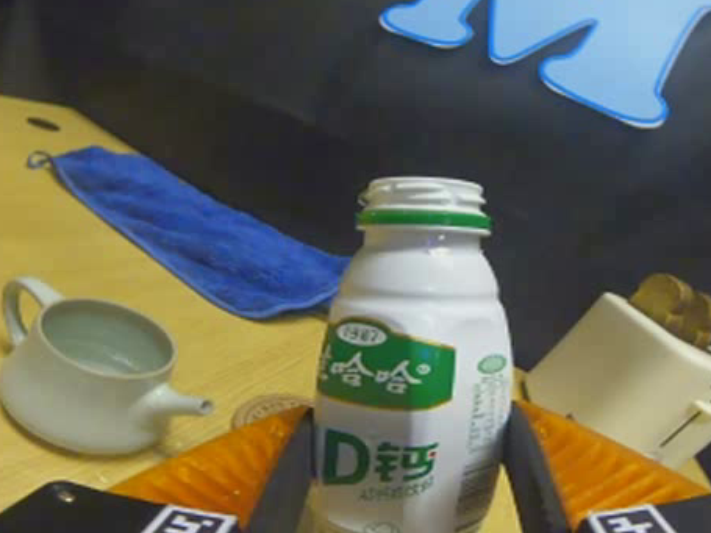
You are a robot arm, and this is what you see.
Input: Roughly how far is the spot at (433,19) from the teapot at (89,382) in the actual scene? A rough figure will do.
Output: 598 millimeters
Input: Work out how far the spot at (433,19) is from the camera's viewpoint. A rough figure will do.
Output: 565 millimeters
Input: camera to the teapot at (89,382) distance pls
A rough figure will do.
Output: 157 millimeters
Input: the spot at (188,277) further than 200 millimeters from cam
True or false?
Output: true
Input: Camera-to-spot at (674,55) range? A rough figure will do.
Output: 467 millimeters
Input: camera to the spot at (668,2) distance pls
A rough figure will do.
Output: 458 millimeters
